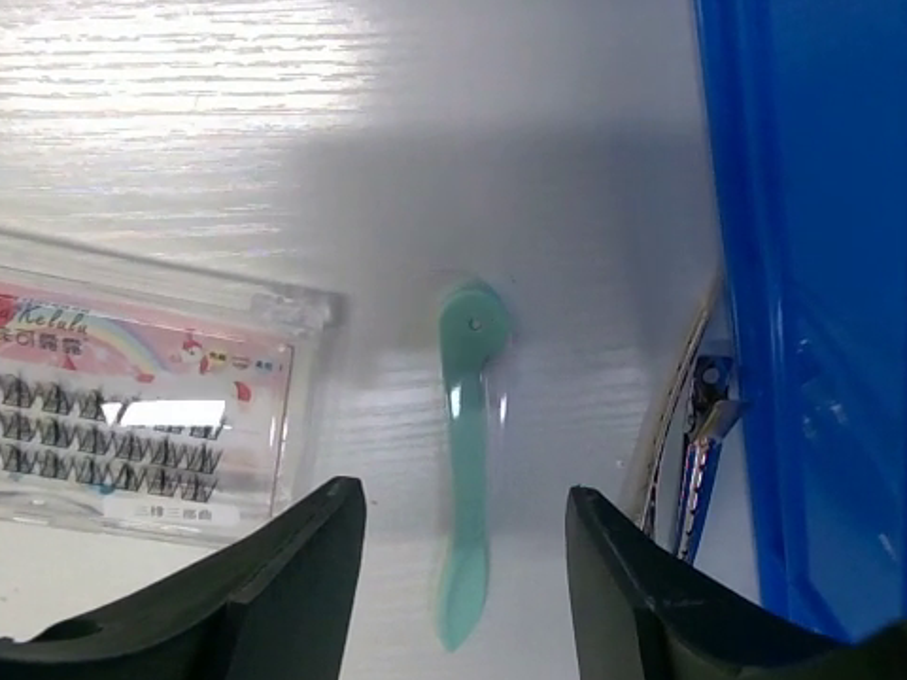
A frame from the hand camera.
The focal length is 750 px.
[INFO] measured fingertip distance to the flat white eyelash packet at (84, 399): 8.9 centimetres
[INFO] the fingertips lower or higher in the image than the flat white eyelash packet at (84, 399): Lower
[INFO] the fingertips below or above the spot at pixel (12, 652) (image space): Above
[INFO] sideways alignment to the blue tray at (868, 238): Right: 5.8 centimetres
